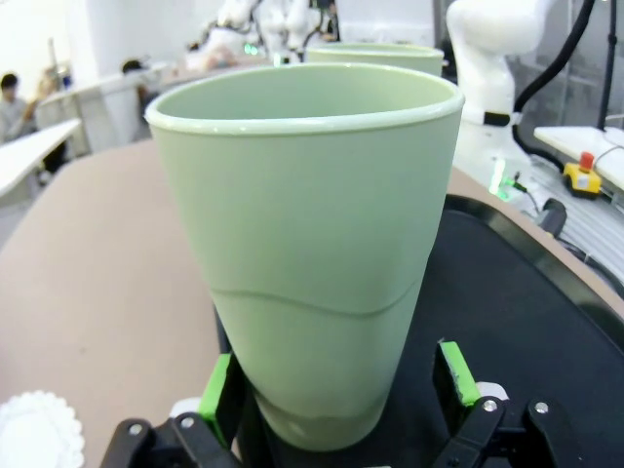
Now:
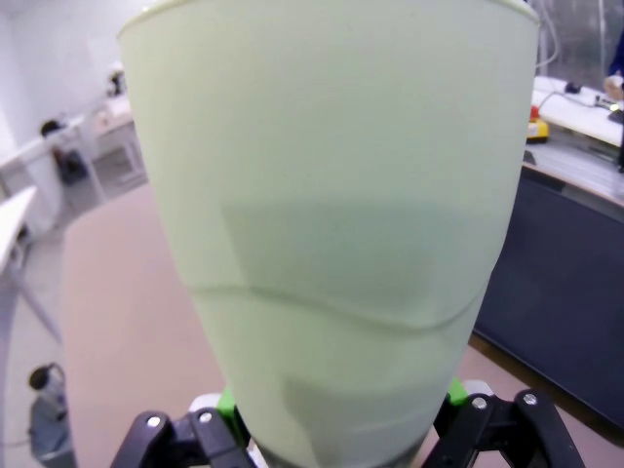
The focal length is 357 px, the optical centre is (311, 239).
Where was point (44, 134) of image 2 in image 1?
[125, 71]
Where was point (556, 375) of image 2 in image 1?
out of view
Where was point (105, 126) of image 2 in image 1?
[175, 77]
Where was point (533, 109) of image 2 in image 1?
[586, 158]
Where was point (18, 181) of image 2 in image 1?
[93, 108]
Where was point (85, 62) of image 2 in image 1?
[185, 12]
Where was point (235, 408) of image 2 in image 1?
on the gripper
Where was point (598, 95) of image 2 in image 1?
out of view
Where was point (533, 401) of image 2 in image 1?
on the gripper
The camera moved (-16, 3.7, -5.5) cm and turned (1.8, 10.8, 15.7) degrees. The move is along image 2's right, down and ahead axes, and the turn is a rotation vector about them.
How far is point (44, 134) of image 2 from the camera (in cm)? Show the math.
In image 1: (125, 71)
Lens distortion: too large to triangulate
Depth by eye ≈ 210.3 cm
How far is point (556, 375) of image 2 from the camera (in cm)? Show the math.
In image 1: out of view, so can't triangulate
Depth by eye ≈ 18.1 cm
